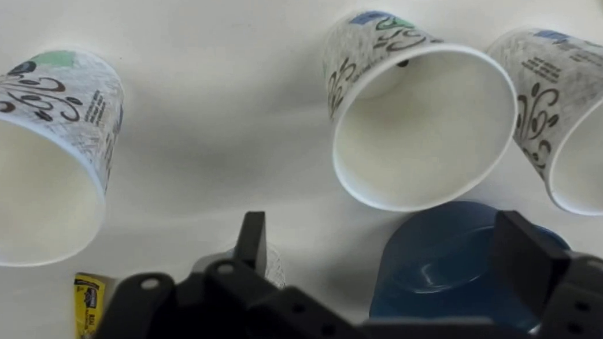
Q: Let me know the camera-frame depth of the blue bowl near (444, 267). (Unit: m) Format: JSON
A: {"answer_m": 0.426}
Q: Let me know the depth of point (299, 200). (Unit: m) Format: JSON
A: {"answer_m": 0.359}
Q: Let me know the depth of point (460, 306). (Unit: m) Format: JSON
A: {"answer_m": 0.429}
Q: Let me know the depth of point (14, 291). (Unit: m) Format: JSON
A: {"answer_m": 0.381}
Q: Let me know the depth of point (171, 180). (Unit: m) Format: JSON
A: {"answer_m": 0.331}
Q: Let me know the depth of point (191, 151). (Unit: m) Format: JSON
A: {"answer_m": 0.318}
